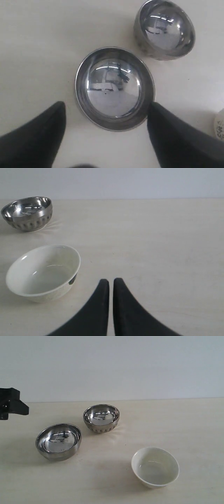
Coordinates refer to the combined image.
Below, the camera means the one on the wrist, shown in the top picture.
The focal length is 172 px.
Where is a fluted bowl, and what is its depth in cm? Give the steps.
Location: (164, 30)
Edges: (133, 30), (194, 30)
Size in pixels = 194 - 133 = 61 px
True size ≈ 13.3 cm
Depth = focal length × true size / size in pixels = 172 × 13.3 / 61 = 37.5 cm
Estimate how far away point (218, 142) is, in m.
0.07
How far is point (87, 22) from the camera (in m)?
0.37
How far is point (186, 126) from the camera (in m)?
0.09
